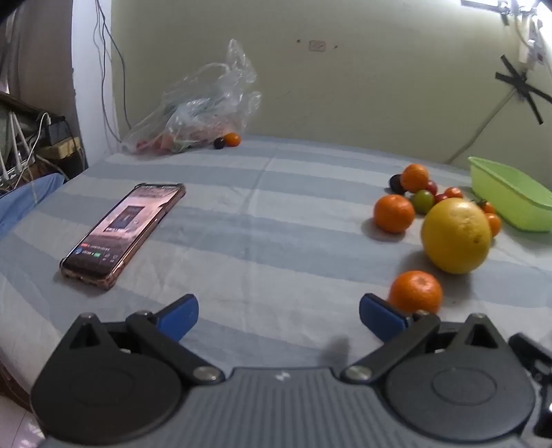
Question: What's the distance from my viewpoint to the point at (335, 111)? Report lengths in centimetres. Return JSON.
Answer: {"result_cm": 49.0}

Question: Compute the depth of the point at (280, 269) in camera coordinates. Report lengths in centimetres. Return JSON.
Answer: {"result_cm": 19.6}

Question: Tell which is farther away: the point at (206, 26) or the point at (157, 216). Return JSON.
Answer: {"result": "point at (206, 26)"}

Question: What's the distance from my viewpoint to the point at (317, 308)? Report lengths in centimetres. Return JSON.
Answer: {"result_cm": 16.7}

Question: How far does the point at (317, 308) sit from the point at (265, 101)? Report lengths in centimetres. Return JSON.
Answer: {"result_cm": 48.9}

